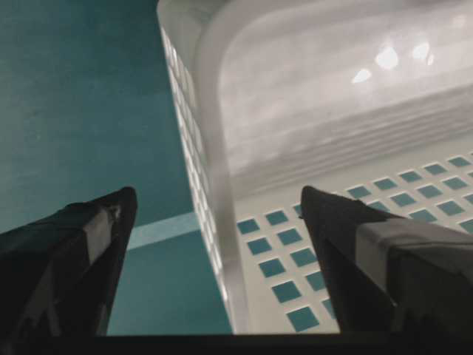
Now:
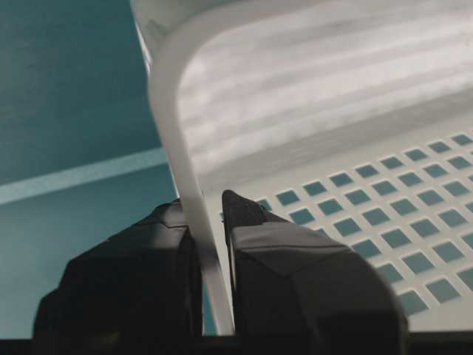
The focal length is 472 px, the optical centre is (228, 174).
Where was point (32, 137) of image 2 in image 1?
[52, 192]
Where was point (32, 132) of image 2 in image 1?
[52, 185]
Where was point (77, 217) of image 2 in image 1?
hidden
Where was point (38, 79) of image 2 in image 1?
[60, 118]
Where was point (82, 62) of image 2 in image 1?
[119, 95]
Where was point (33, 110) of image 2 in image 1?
[54, 158]
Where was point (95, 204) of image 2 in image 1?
[131, 271]
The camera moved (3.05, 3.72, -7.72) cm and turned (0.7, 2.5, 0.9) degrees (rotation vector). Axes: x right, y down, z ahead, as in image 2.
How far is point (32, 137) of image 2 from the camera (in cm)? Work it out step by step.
Match in image 1: (52, 192)
Lens distortion: small
Corrected for the turn = (52, 192) rotated by (-0.7, -2.5, -0.9) degrees = (28, 201)
Disparity in y = 201 − 137 = 64 px
Pixels from centre = 201 − 174 = 27 px
Depth = (focal length × move down − pixels from centre × move ahead) / disparity = (472 × 3.72 − 27 × (-7.72)) / 64 = (1755.84 − (-208.44)) / 64 = 1964.28 / 64 = 30.7 cm
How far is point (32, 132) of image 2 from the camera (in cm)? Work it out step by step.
Match in image 1: (52, 185)
Lens distortion: small
Corrected for the turn = (52, 185) rotated by (-0.7, -2.5, -0.9) degrees = (28, 194)
Disparity in y = 194 − 132 = 62 px
Pixels from centre = 194 − 174 = 20 px
Depth = (focal length × move down − pixels from centre × move ahead) / disparity = (472 × 3.72 − 20 × (-7.72)) / 62 = (1755.84 − (-154.4)) / 62 = 1910.24 / 62 = 30.8 cm
